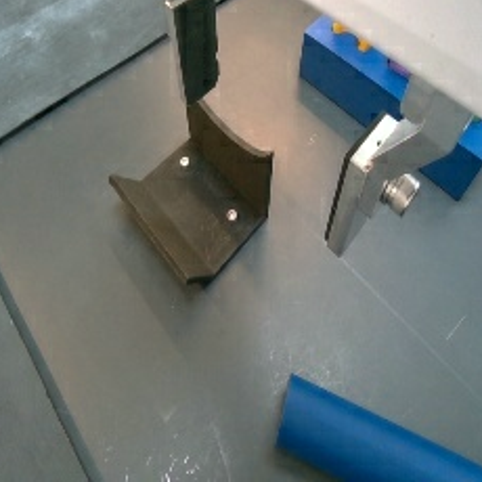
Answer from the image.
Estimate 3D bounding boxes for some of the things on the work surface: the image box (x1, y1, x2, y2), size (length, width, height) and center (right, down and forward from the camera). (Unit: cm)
black plastic bracket: [109, 103, 272, 283]; [11.7, 10.6, 6.0]; [-4.9, -4.3, 31.8] cm

